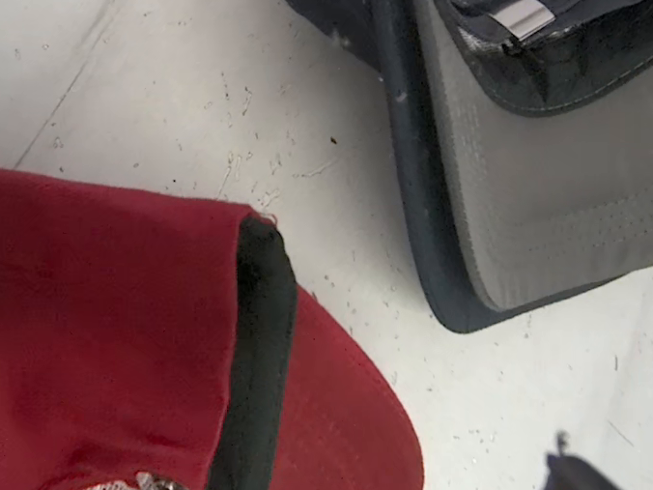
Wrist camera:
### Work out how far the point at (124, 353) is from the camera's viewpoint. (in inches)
roughly 6.4 in

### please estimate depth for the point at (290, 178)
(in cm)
roughly 27.2 cm

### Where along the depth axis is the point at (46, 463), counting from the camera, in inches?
roughly 7.7 in

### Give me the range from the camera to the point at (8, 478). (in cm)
roughly 19.0 cm

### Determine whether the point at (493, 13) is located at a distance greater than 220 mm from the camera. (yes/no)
yes

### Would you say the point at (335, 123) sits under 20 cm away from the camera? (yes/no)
no

